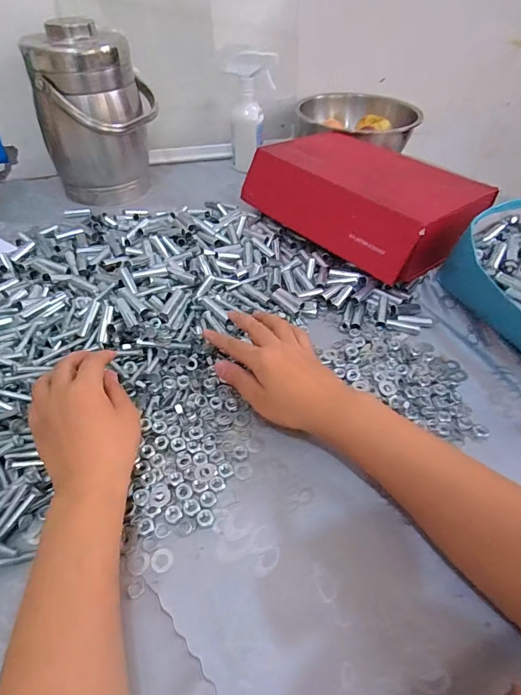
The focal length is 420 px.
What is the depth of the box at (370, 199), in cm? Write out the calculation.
Endpoints: (248, 168), (456, 241)
True size ≈ 31.8 cm
Size in the image = √((456 − 248)² + (241 − 168)²) = 220 px
Depth = focal length × true size / size in the image = 420 × 31.8 / 220 = 60.7 cm
